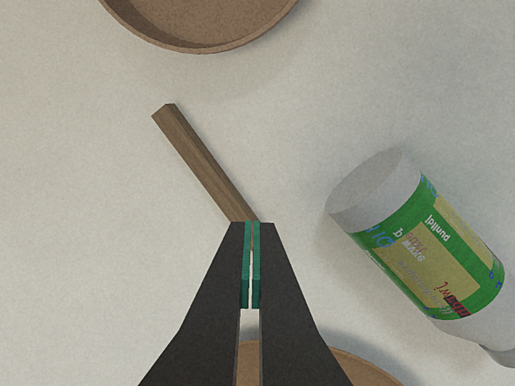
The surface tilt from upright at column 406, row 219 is 80 deg.
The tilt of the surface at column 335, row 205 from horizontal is 90 deg.
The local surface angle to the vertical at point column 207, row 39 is 89 deg.
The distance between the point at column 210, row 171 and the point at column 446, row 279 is 145 millimeters.
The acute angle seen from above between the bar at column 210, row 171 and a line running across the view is 55 deg.
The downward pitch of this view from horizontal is 70 deg.
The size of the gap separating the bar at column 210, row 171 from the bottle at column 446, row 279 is 48 millimeters.
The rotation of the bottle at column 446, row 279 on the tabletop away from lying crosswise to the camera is 45 deg.
